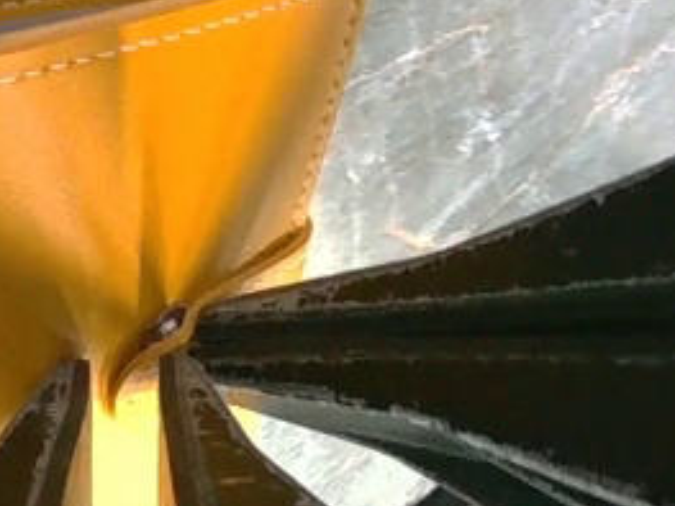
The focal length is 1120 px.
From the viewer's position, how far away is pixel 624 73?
0.845ft

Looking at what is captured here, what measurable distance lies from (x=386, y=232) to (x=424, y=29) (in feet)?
0.145

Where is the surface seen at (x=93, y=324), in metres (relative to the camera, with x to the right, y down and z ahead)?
(-0.031, 0.009, 0.136)

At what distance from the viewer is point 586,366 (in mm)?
112

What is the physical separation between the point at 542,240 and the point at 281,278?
0.052 meters

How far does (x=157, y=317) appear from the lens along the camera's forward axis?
143 millimetres

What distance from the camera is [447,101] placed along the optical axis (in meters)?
0.207

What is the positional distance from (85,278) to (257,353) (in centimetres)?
2.5

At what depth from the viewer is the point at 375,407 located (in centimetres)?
12.7

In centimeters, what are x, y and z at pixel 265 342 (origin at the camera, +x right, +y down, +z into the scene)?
(-0.9, 1.1, 14.1)

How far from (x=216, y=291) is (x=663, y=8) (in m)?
0.145

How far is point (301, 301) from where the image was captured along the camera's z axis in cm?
13.9

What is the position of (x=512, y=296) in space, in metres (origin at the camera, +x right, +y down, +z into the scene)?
(0.017, 0.004, 0.119)

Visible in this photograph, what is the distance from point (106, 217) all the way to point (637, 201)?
5.7 cm

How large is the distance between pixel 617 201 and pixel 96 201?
0.055 m

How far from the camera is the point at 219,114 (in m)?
0.130

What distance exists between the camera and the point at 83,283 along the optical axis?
13.1 centimetres

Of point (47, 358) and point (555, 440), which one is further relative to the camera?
point (47, 358)

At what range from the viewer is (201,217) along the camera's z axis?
5.44 inches
